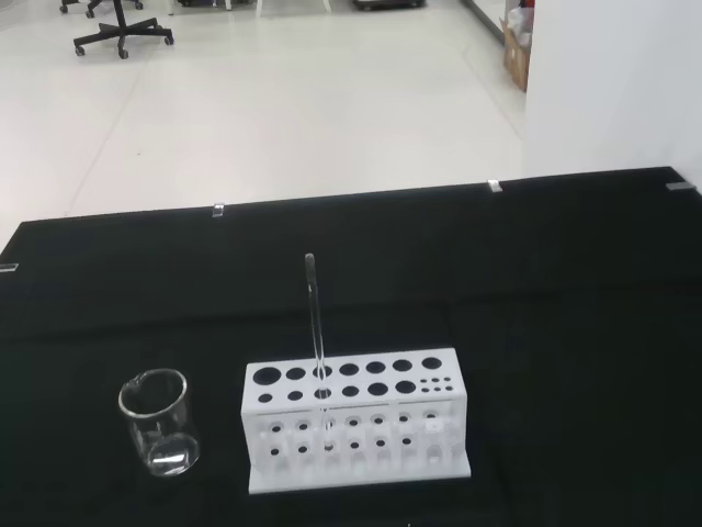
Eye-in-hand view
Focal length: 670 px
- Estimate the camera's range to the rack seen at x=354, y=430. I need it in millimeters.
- About 698 mm.
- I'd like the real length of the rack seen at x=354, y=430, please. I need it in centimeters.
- Best guess, 22.8 cm.
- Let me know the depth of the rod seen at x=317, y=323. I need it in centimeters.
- I'd say 66.3 cm.
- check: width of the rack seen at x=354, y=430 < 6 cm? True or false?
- False.
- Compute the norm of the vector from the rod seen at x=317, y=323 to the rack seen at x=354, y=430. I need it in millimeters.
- Estimated: 126 mm.
